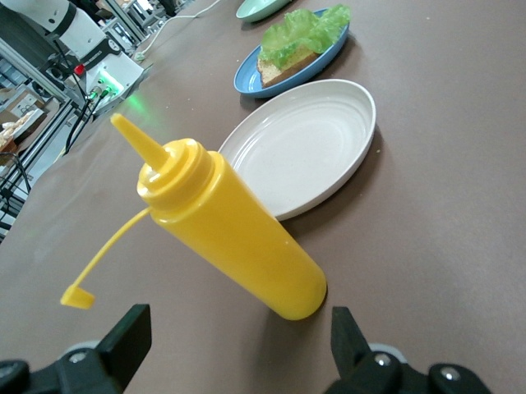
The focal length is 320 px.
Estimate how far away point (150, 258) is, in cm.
38.2
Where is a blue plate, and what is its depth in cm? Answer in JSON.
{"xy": [247, 80], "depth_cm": 52.3}
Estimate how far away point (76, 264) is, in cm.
47.5
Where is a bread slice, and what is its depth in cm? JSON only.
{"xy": [304, 57], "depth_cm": 44.6}
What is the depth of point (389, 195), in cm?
25.5
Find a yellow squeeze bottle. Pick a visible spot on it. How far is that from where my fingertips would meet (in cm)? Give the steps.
Where the fingertips would meet: at (244, 313), depth ≈ 16.4 cm
Yellow squeeze bottle: at (198, 199), depth ≈ 14.3 cm
Ahead = object depth - fingertip depth = 14.3 - 16.4 = -2.1 cm
Right of the fingertips ≈ -1.9 cm
Down from the fingertips ≈ -5.9 cm
Distance = √(ahead² + right² + down²) = √((-2.1)² + (-1.9)² + (-5.9)²) = 6.5 cm
